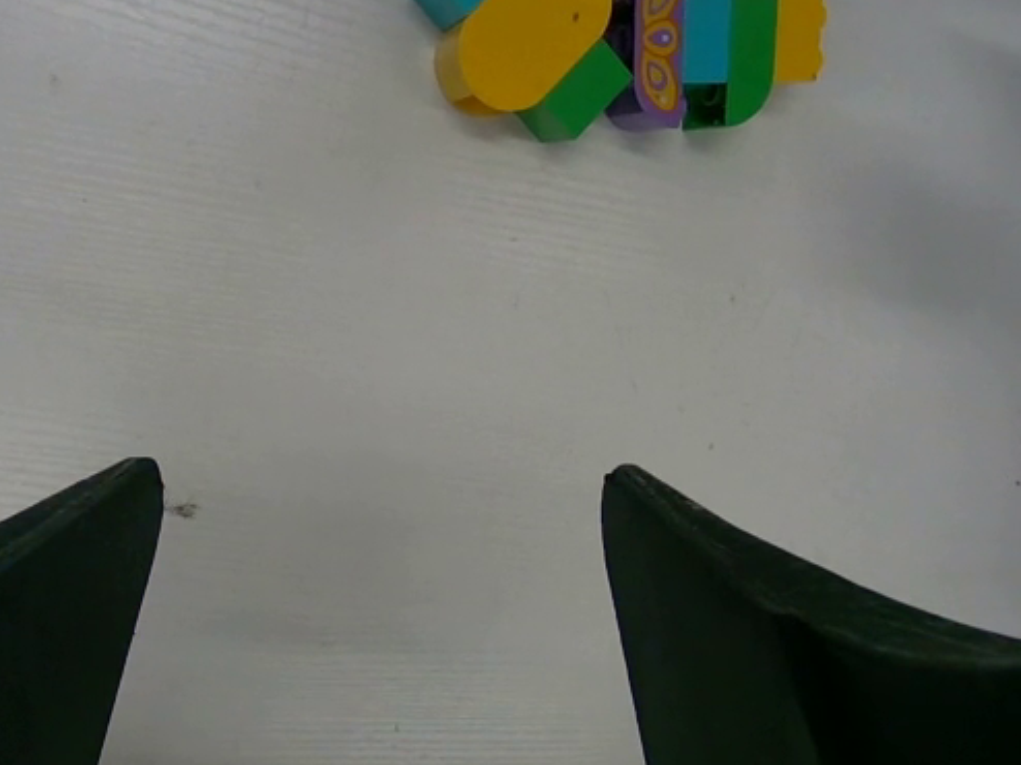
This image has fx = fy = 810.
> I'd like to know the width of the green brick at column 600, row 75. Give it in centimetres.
Roughly 1.8 centimetres
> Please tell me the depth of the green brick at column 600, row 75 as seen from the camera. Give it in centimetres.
Roughly 28.4 centimetres
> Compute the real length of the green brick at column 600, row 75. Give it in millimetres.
Roughly 40 millimetres
